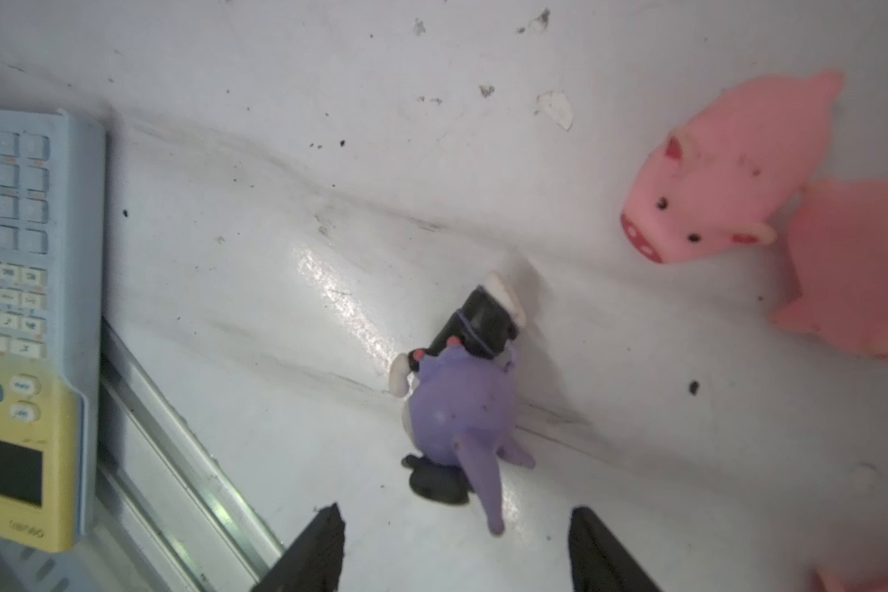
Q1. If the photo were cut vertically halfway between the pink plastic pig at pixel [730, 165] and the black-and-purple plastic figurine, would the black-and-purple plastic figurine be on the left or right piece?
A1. Left.

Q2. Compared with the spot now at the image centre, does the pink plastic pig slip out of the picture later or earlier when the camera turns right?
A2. Later.

